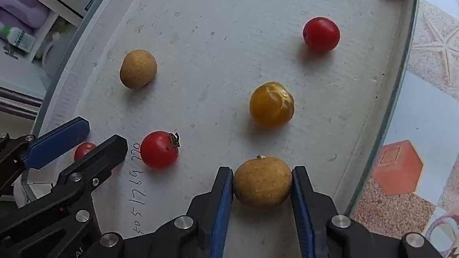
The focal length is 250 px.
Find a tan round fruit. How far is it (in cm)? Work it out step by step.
Pixel: (263, 180)
Edge pixels: (233, 182), (291, 182)
Apparent size = 291 − 233 = 58 px
True size ≈ 2.7 cm
Depth = focal length × true size / apparent size = 250 × 2.7 / 58 = 11.6 cm
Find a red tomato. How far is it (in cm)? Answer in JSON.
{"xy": [159, 149], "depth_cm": 12.4}
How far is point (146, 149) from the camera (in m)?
0.125
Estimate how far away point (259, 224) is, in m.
0.126
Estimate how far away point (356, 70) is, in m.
0.135
